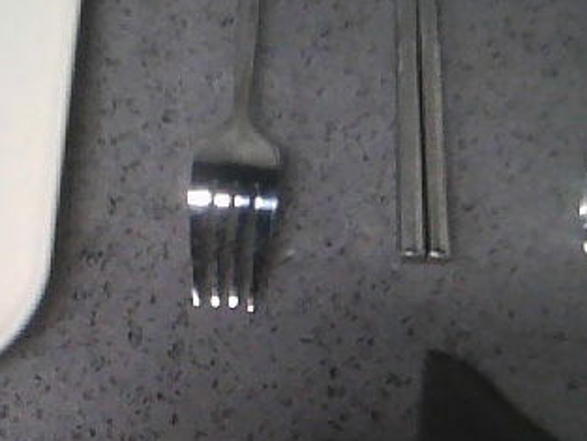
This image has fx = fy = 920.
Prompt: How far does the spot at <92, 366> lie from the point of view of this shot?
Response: 23.8 centimeters

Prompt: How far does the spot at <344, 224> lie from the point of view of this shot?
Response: 25.8 centimeters

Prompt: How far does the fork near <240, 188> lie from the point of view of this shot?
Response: 25.5 centimeters

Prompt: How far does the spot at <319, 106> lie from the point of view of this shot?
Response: 26.9 centimeters

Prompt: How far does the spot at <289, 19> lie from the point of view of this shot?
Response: 27.8 centimeters

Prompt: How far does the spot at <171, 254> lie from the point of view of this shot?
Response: 25.0 centimeters

